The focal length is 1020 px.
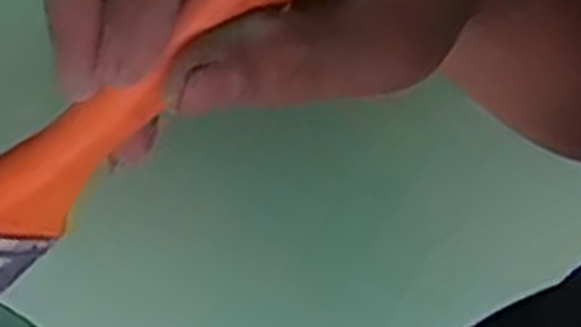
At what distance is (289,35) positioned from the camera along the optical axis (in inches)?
9.09

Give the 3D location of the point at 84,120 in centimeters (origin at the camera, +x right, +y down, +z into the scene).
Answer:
(-4.9, -1.0, 24.3)

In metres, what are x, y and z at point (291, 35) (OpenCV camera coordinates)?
(0.000, -0.029, 0.231)

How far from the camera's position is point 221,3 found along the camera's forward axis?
0.232 m

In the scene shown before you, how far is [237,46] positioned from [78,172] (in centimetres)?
5.3

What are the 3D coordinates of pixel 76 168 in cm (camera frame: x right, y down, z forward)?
(-5.2, 0.1, 24.8)

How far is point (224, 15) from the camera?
23.3cm

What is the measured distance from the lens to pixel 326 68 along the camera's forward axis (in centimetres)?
23.7

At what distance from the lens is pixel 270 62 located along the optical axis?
9.09 inches

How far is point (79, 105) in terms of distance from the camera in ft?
0.796

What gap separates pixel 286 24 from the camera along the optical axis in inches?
9.11

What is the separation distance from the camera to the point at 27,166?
0.244m

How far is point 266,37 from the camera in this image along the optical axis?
23.0 cm
